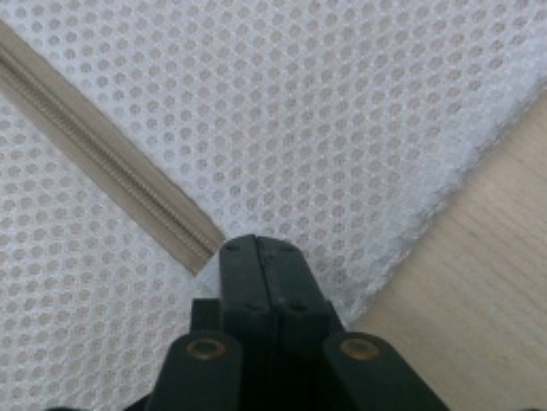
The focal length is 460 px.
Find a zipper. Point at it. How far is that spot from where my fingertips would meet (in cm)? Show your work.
Where the fingertips would meet: at (253, 275), depth ≈ 11.2 cm
Zipper: at (86, 139), depth ≈ 12.3 cm
Forward = object depth − fingertip depth = 12.3 − 11.2 = 1.1 cm
Right of the fingertips ≈ -4.4 cm
Down from the fingertips ≈ -3.6 cm
Total distance = √(forward² + right² + down²) = √(1.1² + (-4.4)² + (-3.6)²) = 5.8 cm
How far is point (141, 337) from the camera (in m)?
0.112
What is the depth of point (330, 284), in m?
0.107
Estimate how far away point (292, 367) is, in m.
0.074
